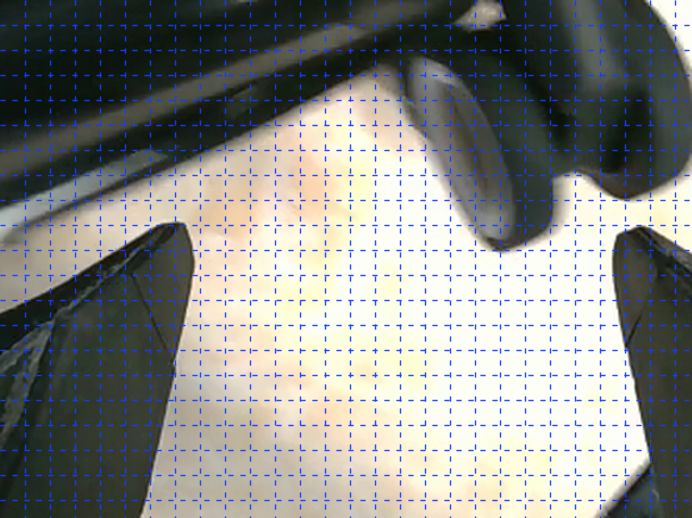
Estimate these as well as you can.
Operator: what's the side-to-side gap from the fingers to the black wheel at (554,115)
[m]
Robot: right by 0.032 metres
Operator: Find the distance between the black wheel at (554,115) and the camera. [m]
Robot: 0.174 metres
